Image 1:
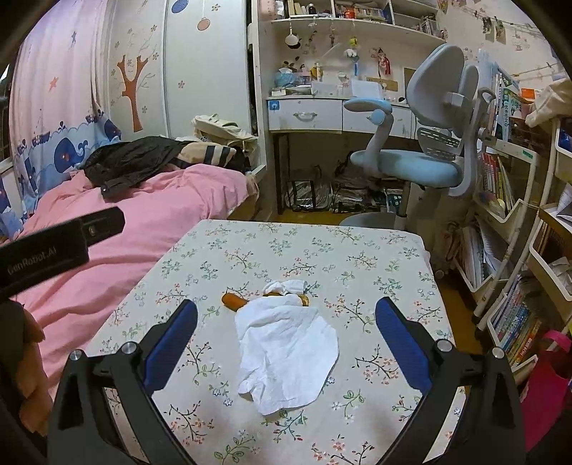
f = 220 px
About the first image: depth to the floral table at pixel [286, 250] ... 41cm
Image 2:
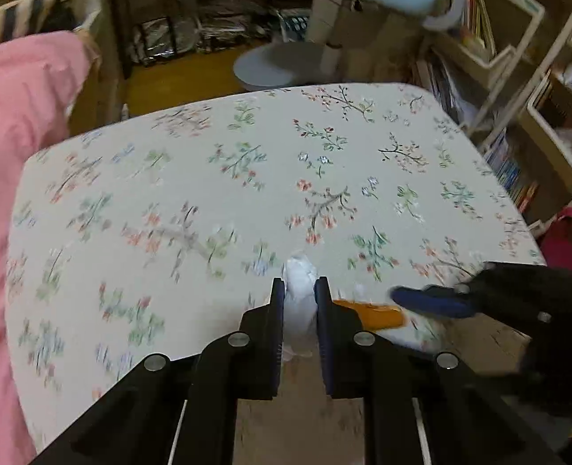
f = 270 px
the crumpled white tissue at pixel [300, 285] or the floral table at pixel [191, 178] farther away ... the floral table
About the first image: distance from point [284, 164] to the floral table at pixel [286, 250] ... 129cm
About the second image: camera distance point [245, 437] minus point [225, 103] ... -12cm
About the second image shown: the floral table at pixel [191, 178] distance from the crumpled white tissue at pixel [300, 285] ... 13cm
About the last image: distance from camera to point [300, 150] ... 23cm
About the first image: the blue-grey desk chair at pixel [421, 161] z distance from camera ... 55cm
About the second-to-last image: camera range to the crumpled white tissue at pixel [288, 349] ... 24cm
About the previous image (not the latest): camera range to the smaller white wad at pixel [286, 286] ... 30cm
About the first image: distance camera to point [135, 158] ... 74cm
